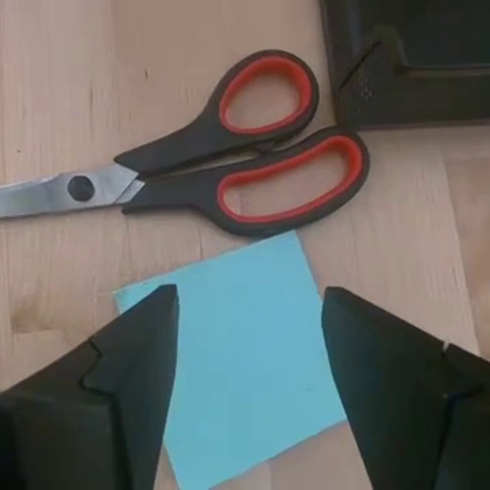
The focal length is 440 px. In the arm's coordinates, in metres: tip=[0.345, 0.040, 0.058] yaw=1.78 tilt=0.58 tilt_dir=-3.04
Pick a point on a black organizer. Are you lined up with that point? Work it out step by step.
Black organizer: at (440, 70)
Spot straight below the gripper: (224, 326)
Offset right in the image ≈ 0.070 m
Offset up in the image ≈ 0.085 m
Image right, in the arm's axes = (cos(yaw), sin(yaw)) = (cos(1.78), sin(1.78)) = (-0.208, 0.978)
Image up, in the arm's axes = (-sin(yaw), cos(yaw)) = (-0.978, -0.208)
Move = offset right × image right + offset up × image up = 0.070 × (-0.208, 0.978) + 0.085 × (-0.978, -0.208) = (-0.098, 0.051) m
New position = tip + move = (0.345, 0.040) + (-0.098, 0.051) = (0.247, 0.091) m
Distance to move = √((-0.098)² + 0.051²) = 0.110 m
Lined up (within 0.02 m)? 0.110 ≥ 0.02, so no
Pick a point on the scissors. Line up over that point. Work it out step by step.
Scissors: at (134, 184)
Spot straight below the gripper: (224, 326)
Offset right in the image ≈ -0.035 m
Offset up in the image ≈ 0.056 m
Image right, in the arm's axes = (cos(yaw), sin(yaw)) = (cos(1.78), sin(1.78)) = (-0.208, 0.978)
Image up, in the arm's axes = (-sin(yaw), cos(yaw)) = (-0.978, -0.208)
Move = offset right × image right + offset up × image up = -0.035 × (-0.208, 0.978) + 0.056 × (-0.978, -0.208) = (-0.047, -0.046) m
New position = tip + move = (0.345, 0.040) + (-0.047, -0.046) = (0.298, -0.006) m
Distance to move = √((-0.047)² + (-0.046)²) = 0.066 m
Lined up before moving (within 0.02 m)? 0.066 ≥ 0.02, so no
